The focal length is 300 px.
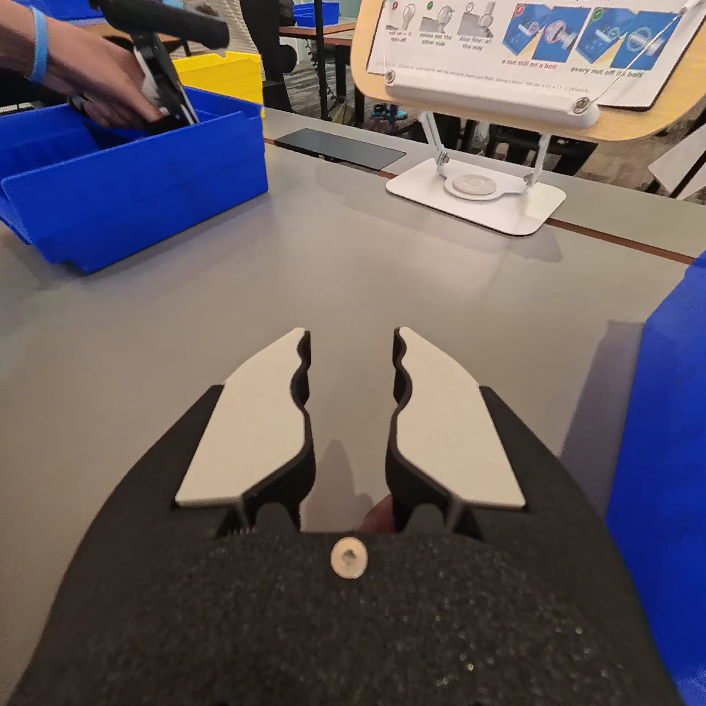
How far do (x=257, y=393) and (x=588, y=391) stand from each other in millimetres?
255

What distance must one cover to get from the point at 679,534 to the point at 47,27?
0.607 metres

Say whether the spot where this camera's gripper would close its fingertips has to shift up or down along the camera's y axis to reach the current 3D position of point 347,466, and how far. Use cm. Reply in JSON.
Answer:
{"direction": "down", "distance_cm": 8.5}

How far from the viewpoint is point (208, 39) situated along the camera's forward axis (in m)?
0.340

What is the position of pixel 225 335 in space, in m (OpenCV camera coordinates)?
(-0.116, -0.016, 0.270)

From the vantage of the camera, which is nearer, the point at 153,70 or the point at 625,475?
the point at 625,475

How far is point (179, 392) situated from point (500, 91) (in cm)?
39.0

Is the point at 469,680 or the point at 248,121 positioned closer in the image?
the point at 469,680

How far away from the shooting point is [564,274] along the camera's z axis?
1.053 feet

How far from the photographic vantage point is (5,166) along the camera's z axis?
0.365 metres

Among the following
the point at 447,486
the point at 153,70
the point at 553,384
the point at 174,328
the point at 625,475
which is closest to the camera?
the point at 447,486

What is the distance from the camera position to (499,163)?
1.679 feet

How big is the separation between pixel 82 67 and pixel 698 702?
61.7 centimetres

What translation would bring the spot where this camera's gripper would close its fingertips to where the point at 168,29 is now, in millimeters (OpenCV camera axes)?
(-201, -345, 181)

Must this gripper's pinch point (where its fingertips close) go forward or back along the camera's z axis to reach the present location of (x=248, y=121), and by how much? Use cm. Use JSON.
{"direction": "forward", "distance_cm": 22.6}

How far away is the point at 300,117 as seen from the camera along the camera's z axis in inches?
27.12

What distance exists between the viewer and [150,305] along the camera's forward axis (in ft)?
0.971

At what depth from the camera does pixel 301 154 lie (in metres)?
0.547

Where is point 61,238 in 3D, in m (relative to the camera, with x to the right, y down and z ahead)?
(-0.284, -0.112, 0.289)

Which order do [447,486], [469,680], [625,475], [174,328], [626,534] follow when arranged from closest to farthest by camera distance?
[469,680], [447,486], [626,534], [625,475], [174,328]

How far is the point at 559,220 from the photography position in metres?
0.392

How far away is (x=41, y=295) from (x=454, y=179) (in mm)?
533

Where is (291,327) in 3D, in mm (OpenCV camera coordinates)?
(-57, -23, 276)

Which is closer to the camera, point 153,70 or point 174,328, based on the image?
point 174,328

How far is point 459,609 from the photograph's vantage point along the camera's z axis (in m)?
0.044

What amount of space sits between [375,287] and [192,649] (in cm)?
29.6

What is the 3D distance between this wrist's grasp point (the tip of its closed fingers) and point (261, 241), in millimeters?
282
